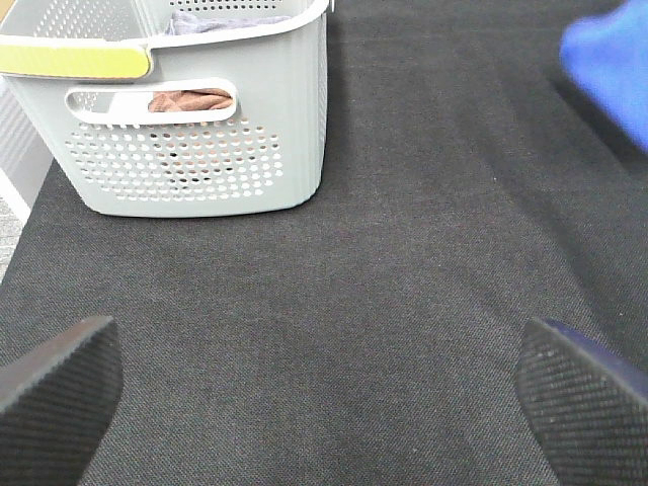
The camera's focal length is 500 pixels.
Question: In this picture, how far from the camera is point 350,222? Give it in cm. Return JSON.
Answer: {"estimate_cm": 44.9}

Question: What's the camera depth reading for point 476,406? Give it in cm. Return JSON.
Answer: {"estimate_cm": 34.2}

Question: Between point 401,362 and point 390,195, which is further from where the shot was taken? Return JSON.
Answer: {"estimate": "point 390,195"}

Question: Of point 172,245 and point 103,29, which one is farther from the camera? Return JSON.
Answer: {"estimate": "point 103,29"}

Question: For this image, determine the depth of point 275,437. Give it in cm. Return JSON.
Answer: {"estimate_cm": 33.6}

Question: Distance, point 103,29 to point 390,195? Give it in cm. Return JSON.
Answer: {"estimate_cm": 34.5}

